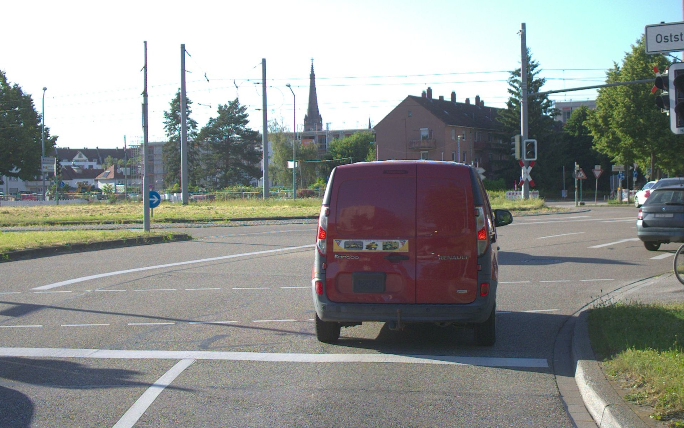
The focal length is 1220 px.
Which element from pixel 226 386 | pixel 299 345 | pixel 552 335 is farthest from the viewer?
pixel 552 335

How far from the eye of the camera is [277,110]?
71.8 meters

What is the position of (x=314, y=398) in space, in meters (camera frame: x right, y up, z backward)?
(-0.18, -1.35, -8.80)

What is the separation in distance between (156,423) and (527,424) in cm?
240

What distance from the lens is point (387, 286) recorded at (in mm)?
10899

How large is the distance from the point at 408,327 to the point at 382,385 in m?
1.52

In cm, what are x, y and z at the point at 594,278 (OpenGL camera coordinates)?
(410, -109, -1967)

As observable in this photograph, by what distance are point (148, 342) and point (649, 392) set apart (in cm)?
509

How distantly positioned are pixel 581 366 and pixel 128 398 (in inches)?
156

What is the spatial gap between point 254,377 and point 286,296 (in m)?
6.78

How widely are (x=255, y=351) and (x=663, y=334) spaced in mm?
3674

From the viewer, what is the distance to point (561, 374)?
1011cm

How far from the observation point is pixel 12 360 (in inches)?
409

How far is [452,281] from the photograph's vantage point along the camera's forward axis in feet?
35.5

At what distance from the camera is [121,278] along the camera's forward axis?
19.1 m

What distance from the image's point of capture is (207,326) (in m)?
13.1

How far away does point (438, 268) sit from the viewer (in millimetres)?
10786

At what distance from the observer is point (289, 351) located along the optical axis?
36.9ft

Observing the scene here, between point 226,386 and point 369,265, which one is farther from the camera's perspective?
point 369,265

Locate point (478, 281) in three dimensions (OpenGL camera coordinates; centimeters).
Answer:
(123, -63, -1083)

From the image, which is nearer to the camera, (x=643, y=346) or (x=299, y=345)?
(x=643, y=346)

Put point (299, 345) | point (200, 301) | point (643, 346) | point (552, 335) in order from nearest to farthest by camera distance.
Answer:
point (643, 346)
point (299, 345)
point (552, 335)
point (200, 301)

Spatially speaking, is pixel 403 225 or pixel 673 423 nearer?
pixel 673 423
